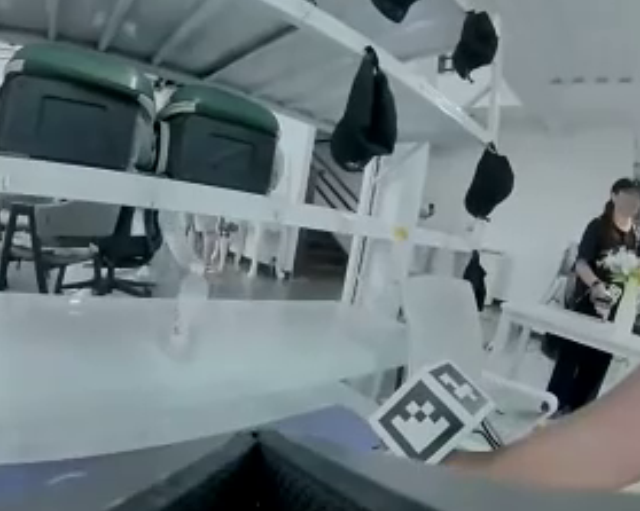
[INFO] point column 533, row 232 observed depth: 4303mm
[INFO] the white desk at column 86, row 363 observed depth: 574mm
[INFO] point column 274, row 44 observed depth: 794mm
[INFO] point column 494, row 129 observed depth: 1360mm
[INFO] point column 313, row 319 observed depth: 1323mm
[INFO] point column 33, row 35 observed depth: 675mm
